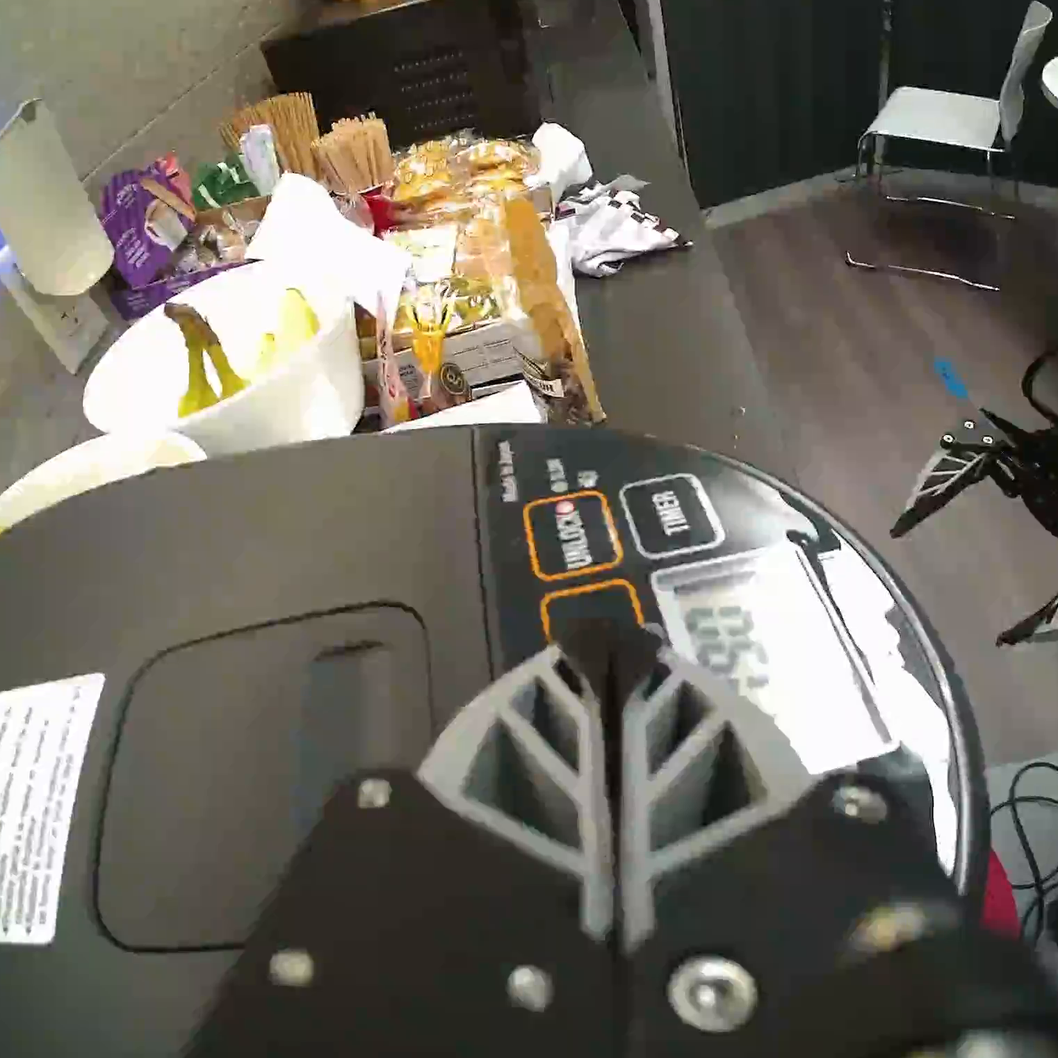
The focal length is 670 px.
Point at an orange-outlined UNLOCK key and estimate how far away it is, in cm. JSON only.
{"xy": [570, 530], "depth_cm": 14.1}
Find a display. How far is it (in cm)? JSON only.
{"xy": [749, 616], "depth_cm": 12.3}
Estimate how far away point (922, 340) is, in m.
2.118
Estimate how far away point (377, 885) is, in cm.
6.3
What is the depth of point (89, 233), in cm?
48.7
